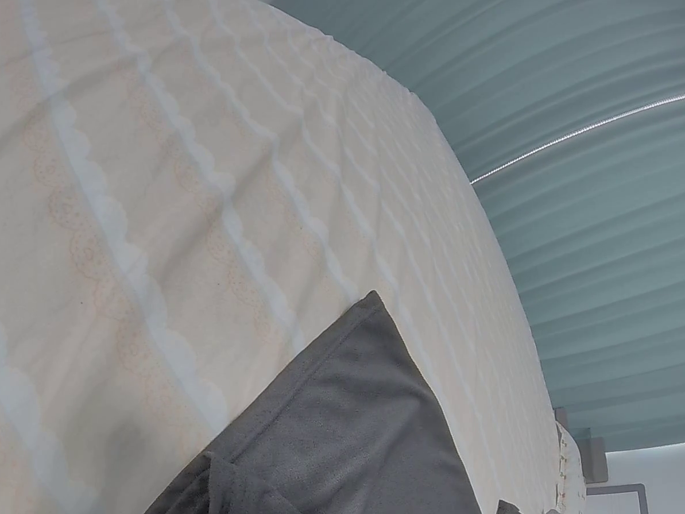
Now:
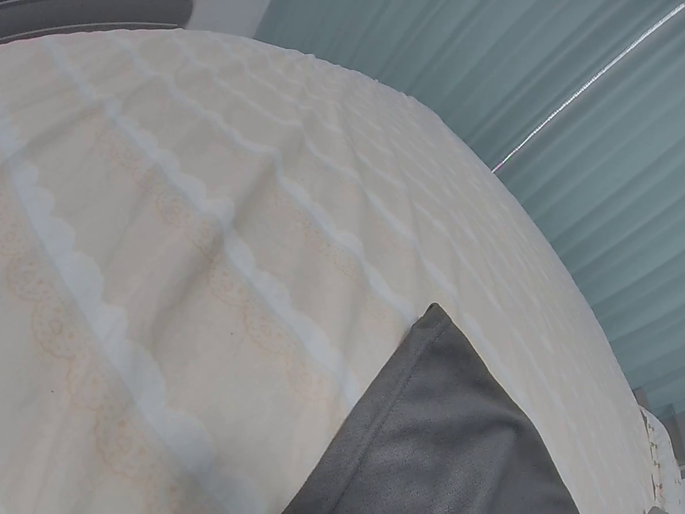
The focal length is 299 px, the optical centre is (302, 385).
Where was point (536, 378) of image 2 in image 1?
[452, 370]
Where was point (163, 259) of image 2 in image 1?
[176, 217]
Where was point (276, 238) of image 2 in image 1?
[261, 215]
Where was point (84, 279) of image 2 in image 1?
[113, 220]
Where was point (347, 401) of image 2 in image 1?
[293, 349]
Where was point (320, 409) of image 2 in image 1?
[273, 351]
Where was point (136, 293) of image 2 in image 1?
[153, 239]
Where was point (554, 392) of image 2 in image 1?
[467, 385]
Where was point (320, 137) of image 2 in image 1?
[315, 127]
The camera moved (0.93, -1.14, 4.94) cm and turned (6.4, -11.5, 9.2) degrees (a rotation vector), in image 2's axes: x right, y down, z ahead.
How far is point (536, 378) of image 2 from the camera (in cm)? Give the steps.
Match in image 1: (452, 370)
Lens distortion: too large to triangulate
Depth by eye ~ 26.9 cm
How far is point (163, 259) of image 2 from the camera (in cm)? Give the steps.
Match in image 1: (176, 217)
Lens distortion: too large to triangulate
Depth by eye ~ 12.2 cm
